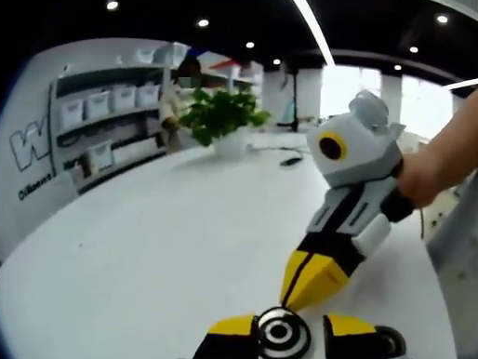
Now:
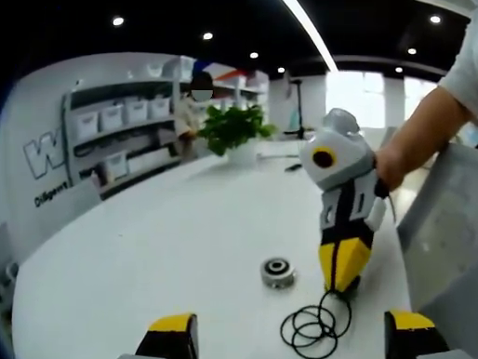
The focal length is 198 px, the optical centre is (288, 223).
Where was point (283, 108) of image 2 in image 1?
[277, 99]
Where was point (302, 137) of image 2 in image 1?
[296, 130]
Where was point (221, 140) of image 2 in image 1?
[207, 128]
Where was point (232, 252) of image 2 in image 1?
[208, 289]
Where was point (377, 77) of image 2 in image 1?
[374, 74]
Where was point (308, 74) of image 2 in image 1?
[304, 67]
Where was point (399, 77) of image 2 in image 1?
[397, 75]
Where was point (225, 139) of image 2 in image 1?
[211, 126]
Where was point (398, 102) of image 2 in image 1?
[395, 100]
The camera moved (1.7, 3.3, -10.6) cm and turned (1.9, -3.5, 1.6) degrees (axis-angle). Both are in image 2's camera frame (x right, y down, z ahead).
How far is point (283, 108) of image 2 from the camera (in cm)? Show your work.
Match in image 1: (277, 99)
Lens distortion: too large to triangulate
Depth by eye: about 446.9 cm
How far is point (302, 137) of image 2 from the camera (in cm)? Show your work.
Match in image 1: (296, 130)
Lens distortion: too large to triangulate
Depth by eye: about 212.3 cm
